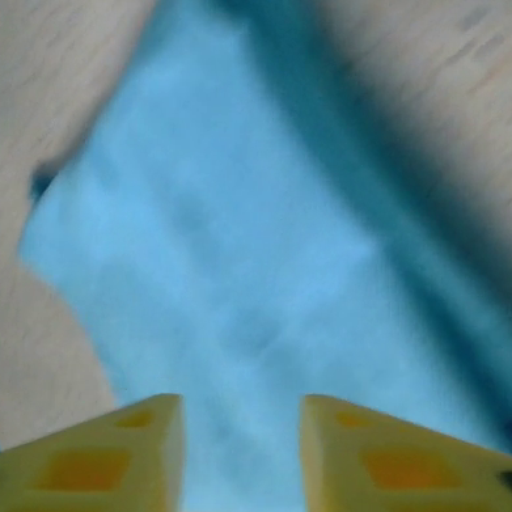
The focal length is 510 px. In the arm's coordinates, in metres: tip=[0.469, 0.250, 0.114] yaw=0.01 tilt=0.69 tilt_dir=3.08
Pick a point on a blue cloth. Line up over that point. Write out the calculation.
Blue cloth: pixel (245, 262)
Going straight down, the gripper lands at: (414, 259)
Offset right in the picture ≈ -0.055 m
Offset up in the picture ≈ -0.014 m
Picture right, in the arm's axes = (cos(yaw), sin(yaw)) = (cos(0.01), sin(0.01)) = (1.000, 0.010)
Picture up, in the arm's axes = (-sin(yaw), cos(yaw)) = (-0.010, 1.000)
Move = offset right · picture right + offset up · picture up = -0.055 · (1.000, 0.010) + (-0.014) · (-0.010, 1.000) = (-0.055, -0.015) m
New position = tip + move = (0.469, 0.250) + (-0.055, -0.015) = (0.414, 0.235) m
Length of the move = √((-0.055)² + (-0.015)²) = 0.057 m
Lined up before moving (within 0.02 m)? 0.057 ≥ 0.02, so no
